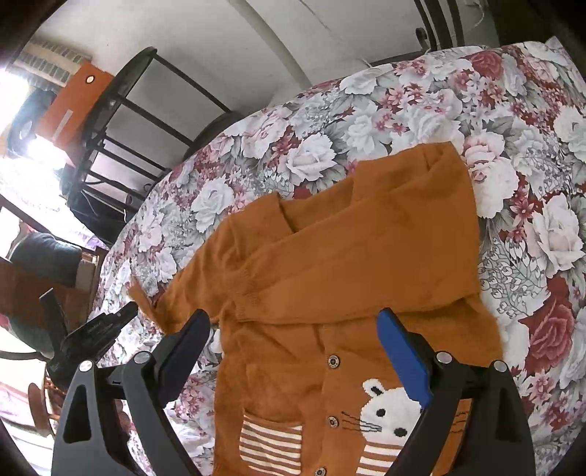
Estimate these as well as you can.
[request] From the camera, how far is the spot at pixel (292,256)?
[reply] It's roughly 24.8 cm from the lens.
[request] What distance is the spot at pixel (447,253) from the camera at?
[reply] Approximately 15.5 cm.
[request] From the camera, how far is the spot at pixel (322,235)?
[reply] I'd say 23.2 cm.
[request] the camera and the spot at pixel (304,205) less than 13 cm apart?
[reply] no
